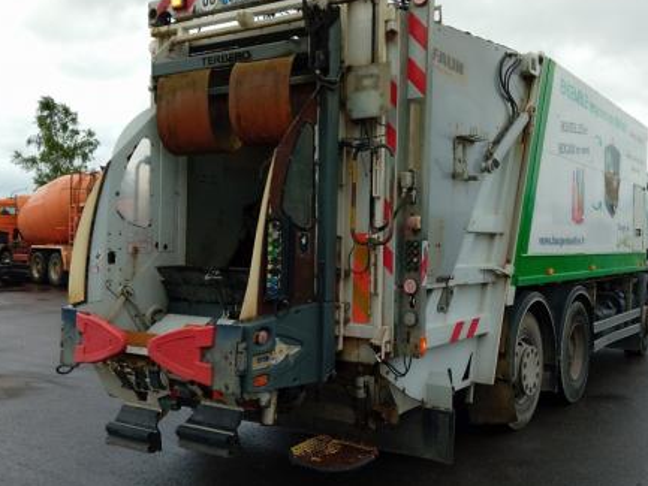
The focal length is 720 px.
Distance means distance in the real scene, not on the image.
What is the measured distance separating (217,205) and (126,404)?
160cm

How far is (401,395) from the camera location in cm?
441

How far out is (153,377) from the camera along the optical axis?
14.3 ft

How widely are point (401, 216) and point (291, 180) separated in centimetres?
71

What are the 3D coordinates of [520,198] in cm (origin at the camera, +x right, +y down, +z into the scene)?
(152, -35, 551)

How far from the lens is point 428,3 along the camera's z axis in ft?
13.7

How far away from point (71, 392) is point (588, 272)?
5.40 m

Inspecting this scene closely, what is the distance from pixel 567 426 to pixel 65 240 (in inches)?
748

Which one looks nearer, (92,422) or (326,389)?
(326,389)

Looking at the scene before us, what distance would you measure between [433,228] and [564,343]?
2854mm

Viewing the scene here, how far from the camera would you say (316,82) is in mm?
4068

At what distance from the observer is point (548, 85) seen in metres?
5.80

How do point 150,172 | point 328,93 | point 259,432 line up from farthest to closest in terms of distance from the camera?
point 259,432
point 150,172
point 328,93

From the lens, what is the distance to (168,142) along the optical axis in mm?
4942

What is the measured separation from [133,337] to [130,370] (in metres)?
0.20

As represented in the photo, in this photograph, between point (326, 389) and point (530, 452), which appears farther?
point (530, 452)

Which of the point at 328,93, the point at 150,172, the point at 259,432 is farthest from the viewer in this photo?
the point at 259,432

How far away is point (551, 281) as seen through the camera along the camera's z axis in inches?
242

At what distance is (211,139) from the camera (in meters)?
4.72

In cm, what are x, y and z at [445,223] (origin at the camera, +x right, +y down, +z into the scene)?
(77, -12, 452)

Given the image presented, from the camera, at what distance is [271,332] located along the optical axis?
12.5 feet

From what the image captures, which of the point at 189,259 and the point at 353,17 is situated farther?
the point at 189,259

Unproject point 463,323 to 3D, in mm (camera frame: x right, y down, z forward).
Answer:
(950, 552, 4892)
